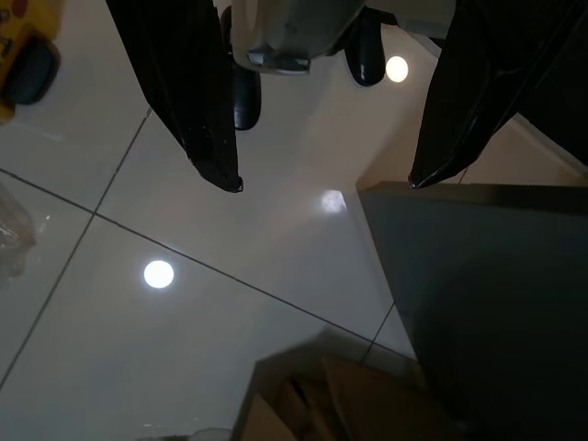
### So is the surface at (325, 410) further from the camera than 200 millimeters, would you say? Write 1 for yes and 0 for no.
1

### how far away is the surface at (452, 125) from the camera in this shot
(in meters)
I'd estimate 0.087 meters.

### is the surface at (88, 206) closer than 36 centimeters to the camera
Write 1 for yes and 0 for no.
0

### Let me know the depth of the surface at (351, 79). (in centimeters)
Looks like 61.6 centimeters.

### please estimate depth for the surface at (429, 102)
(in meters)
The surface at (429, 102) sits about 0.105 meters away.

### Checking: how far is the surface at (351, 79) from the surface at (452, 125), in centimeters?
About 58.0 centimeters, straight-line.

